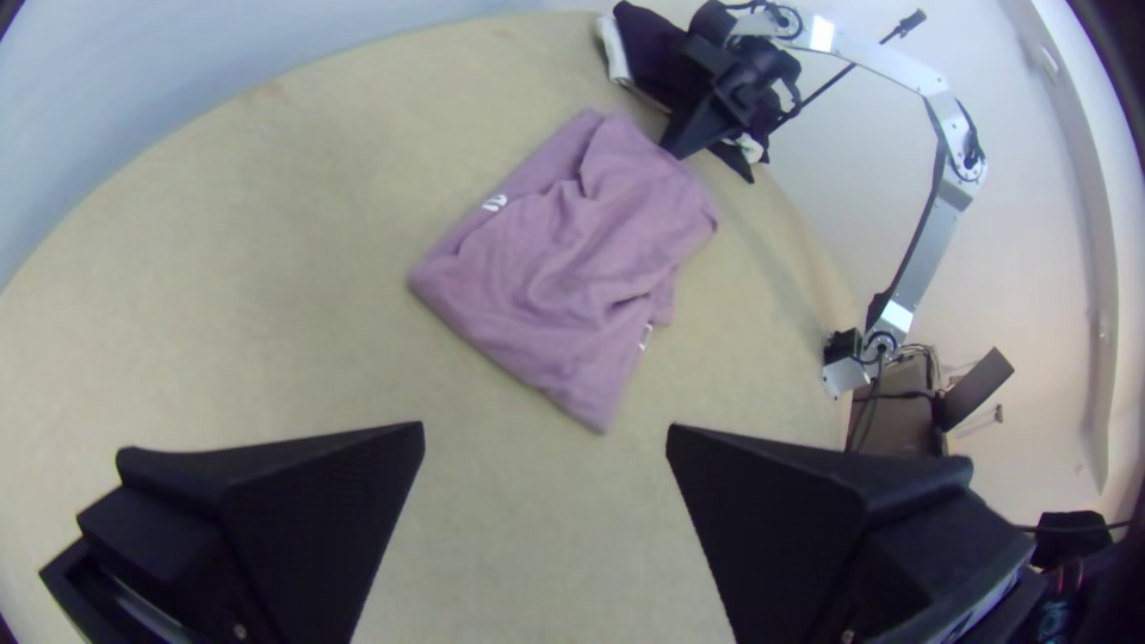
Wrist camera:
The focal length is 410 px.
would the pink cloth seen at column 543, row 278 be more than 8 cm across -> yes
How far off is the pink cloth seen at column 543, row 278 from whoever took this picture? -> 30.4 cm
